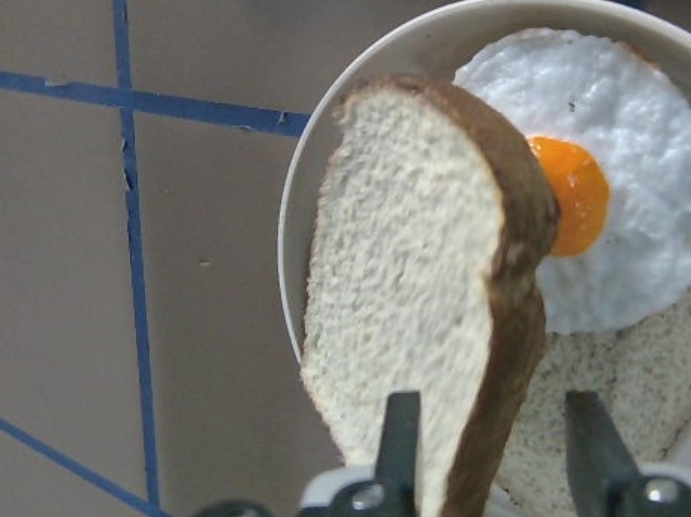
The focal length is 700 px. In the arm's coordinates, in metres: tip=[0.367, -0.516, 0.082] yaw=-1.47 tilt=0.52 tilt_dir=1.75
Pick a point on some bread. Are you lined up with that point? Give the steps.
Bread: at (435, 221)
Where the gripper would land: (499, 428)
Error right in the picture ≈ -0.021 m
Error up in the picture ≈ 0.047 m
Picture right, in the arm's axes = (cos(yaw), sin(yaw)) = (cos(-1.47), sin(-1.47)) = (0.101, -0.995)
Picture up, in the arm's axes = (-sin(yaw), cos(yaw)) = (0.995, 0.101)
Move = error right × picture right + error up × picture up = -0.021 × (0.101, -0.995) + 0.047 × (0.995, 0.101) = (0.045, 0.026) m
Goal = tip + move = (0.367, -0.516) + (0.045, 0.026) = (0.412, -0.490) m
Length of the move = √(0.045² + 0.026²) = 0.052 m
Lined up (within 0.02 m)? 0.052 ≥ 0.02, so no
